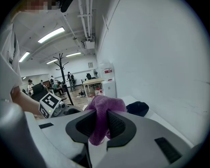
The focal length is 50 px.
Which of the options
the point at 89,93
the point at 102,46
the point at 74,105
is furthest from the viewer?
the point at 89,93

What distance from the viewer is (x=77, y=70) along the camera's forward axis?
4619mm

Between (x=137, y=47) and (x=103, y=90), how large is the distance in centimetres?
109.1

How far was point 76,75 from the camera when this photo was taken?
4755 millimetres

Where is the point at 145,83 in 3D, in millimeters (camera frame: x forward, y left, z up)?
(424, -396, 3)

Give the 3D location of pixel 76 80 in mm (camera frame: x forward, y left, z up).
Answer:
(4902, 2958, 354)

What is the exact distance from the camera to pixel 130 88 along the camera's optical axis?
0.682 meters

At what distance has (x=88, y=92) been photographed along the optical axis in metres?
3.053

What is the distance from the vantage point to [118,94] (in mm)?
1165

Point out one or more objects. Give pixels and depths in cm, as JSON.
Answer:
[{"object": "cloth", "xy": [103, 113], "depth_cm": 9.0}]

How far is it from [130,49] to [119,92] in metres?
0.845

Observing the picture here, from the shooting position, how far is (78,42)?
2102 millimetres

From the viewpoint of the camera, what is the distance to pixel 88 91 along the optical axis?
317.4 centimetres

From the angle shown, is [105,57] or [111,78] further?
[105,57]

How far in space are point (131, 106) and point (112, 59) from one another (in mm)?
1094

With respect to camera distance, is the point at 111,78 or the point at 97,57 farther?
the point at 97,57

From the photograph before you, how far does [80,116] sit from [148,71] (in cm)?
54.2

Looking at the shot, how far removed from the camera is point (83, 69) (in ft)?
15.543
